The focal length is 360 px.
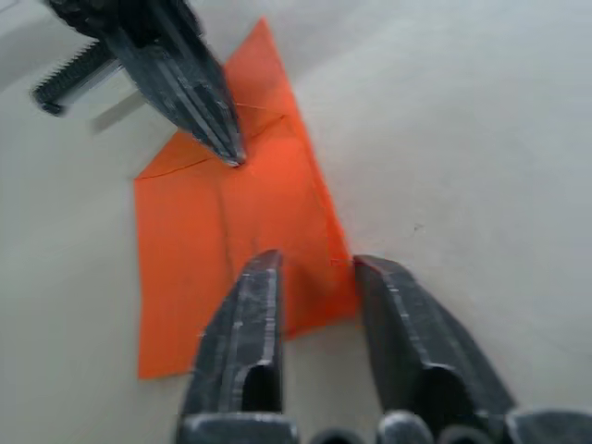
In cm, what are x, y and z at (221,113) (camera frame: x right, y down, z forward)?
(-2.7, -3.8, 12.9)

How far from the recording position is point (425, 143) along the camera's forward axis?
0.120 meters

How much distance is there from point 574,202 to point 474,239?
0.030 meters

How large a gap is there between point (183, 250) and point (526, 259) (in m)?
0.106

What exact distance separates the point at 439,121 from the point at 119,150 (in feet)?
0.443

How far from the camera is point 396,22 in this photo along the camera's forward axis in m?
0.149

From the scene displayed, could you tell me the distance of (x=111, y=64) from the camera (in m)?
0.154

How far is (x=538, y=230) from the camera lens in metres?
0.099

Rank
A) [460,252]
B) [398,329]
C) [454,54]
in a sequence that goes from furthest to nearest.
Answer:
1. [454,54]
2. [460,252]
3. [398,329]

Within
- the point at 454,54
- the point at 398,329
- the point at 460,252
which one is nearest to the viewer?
the point at 398,329

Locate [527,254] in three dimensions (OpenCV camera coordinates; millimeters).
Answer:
(63, 10, 97)

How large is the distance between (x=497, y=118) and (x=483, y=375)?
0.089m

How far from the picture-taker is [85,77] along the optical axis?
0.154 meters

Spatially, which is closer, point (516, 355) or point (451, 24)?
point (516, 355)

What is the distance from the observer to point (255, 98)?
152 millimetres

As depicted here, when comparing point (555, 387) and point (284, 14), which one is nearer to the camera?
point (555, 387)

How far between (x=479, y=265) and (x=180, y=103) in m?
0.111

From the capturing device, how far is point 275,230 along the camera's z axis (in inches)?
4.52

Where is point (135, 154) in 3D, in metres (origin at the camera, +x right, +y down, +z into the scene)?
(-0.071, -0.028, 0.159)

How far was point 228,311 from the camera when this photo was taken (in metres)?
0.070

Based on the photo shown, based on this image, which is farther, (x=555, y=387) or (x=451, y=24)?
(x=451, y=24)

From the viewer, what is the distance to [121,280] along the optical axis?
0.131 m
